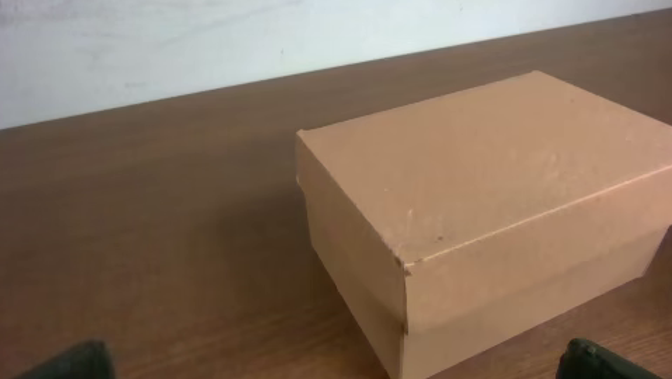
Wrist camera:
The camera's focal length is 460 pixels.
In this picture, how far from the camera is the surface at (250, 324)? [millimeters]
295
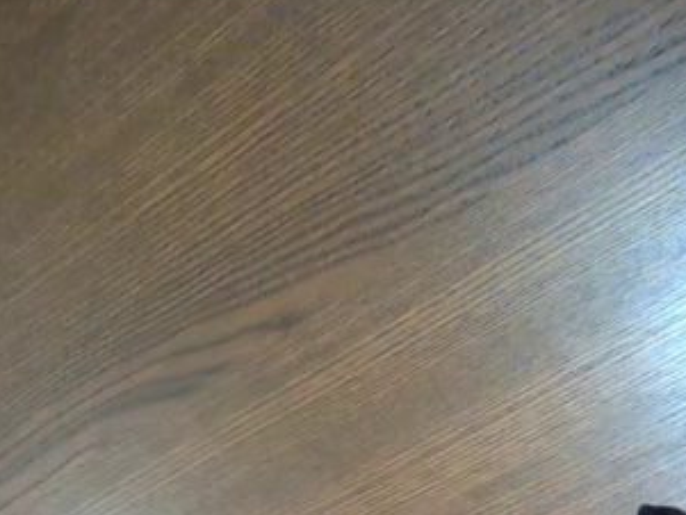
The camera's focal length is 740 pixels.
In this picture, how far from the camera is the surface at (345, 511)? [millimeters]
301
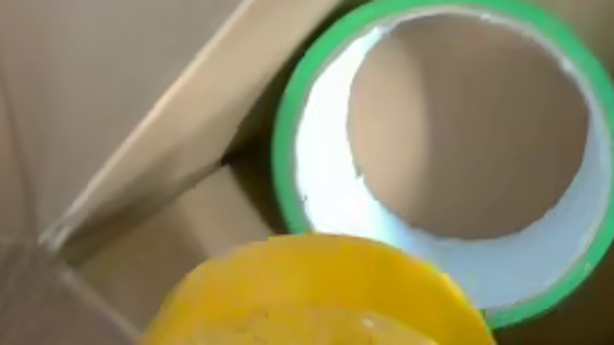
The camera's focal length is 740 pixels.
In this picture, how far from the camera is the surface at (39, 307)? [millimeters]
293
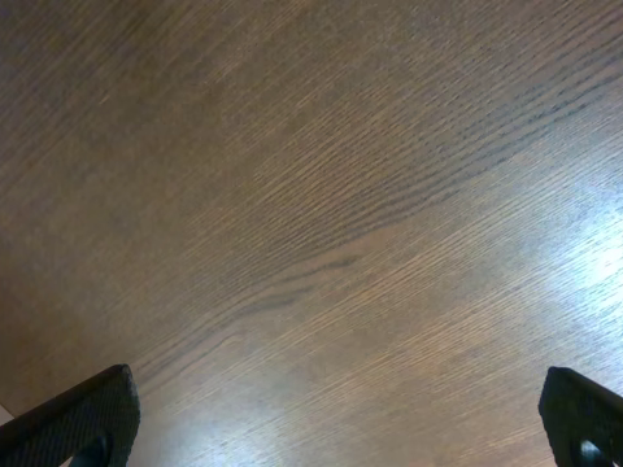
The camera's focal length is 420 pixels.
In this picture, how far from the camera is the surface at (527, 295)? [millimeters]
262
